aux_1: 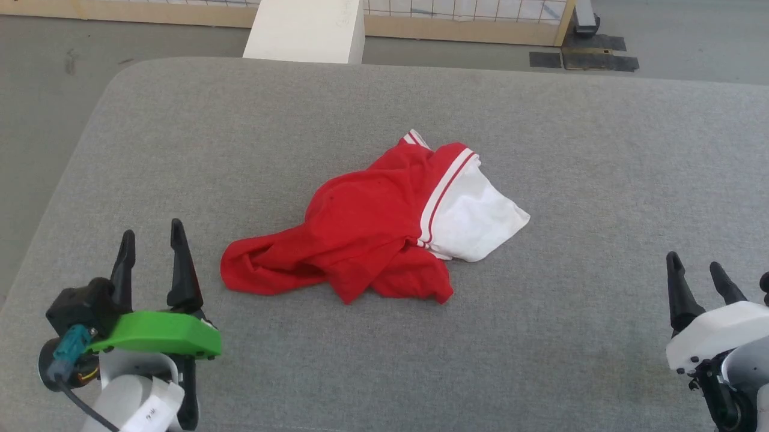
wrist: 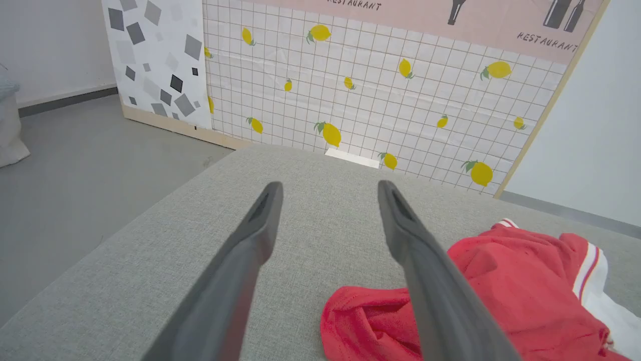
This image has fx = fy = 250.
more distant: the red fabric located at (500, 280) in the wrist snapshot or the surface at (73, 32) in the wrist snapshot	The surface at (73, 32) in the wrist snapshot
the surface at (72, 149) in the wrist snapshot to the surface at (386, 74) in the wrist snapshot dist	1319 mm
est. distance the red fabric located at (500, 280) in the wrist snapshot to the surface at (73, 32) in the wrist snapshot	1947 mm
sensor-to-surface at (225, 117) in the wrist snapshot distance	1082 mm
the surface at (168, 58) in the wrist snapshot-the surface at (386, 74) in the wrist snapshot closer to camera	The surface at (386, 74) in the wrist snapshot
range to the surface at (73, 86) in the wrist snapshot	1307 mm
